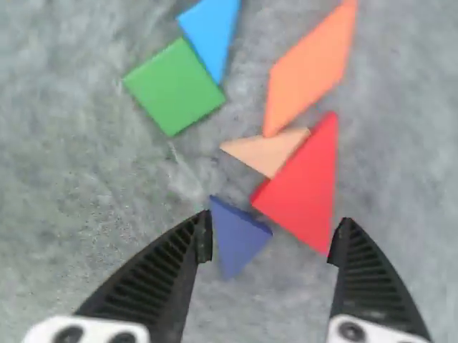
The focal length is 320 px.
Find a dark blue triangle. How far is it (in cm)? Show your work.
Position in the image: (242, 236)
Edges: (217, 237), (268, 228)
Span in the image = sqrt((268 - 217)^2 + (237 - 228)^2) = 52 px
Real span: about 3.3 cm
Distance from the camera = focal length * real span / span in the image = 320 * 3.3 / 52 = 20.3 cm
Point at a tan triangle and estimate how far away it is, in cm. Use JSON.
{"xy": [265, 153], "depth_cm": 17.9}
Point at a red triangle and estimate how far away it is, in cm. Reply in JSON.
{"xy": [296, 199], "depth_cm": 19.3}
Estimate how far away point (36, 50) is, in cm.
15.0
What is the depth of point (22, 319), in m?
0.22
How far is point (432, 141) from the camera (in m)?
0.20
